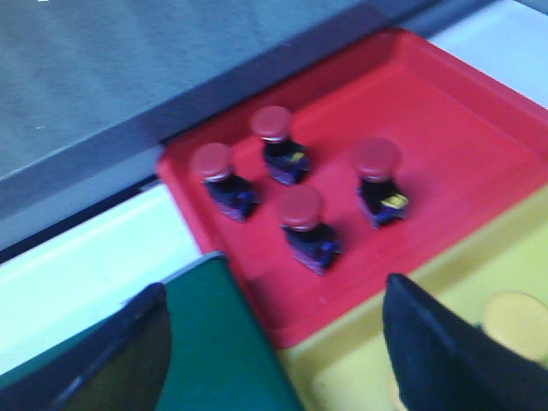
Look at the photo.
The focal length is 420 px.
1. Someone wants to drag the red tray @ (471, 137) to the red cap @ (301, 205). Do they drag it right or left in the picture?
left
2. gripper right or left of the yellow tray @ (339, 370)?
left
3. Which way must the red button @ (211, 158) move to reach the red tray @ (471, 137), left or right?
right
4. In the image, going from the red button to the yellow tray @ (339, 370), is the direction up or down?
down
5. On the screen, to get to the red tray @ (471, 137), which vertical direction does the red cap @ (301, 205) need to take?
up
